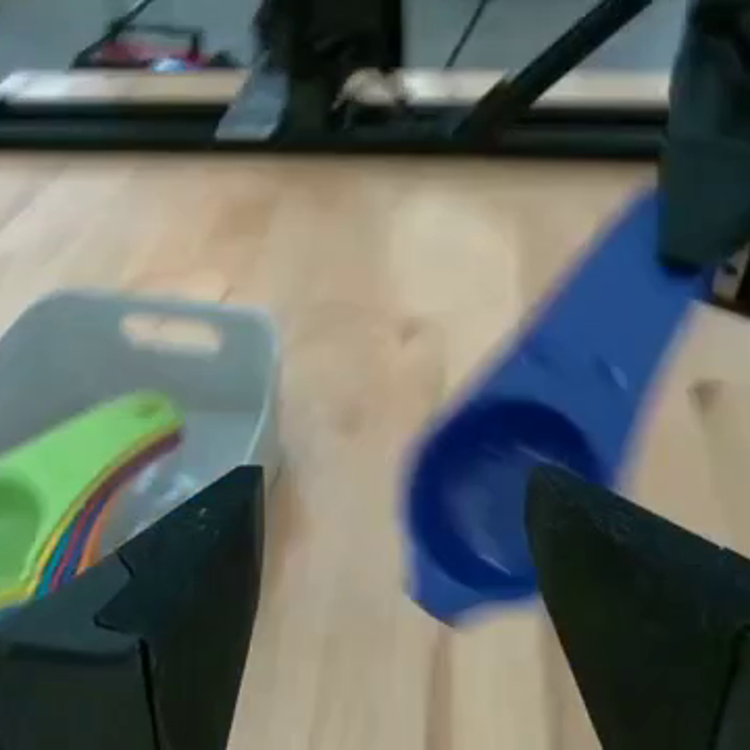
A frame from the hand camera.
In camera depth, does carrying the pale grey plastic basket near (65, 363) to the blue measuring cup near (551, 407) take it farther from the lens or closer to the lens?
Closer
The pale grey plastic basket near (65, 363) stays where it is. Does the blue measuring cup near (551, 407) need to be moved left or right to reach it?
Left
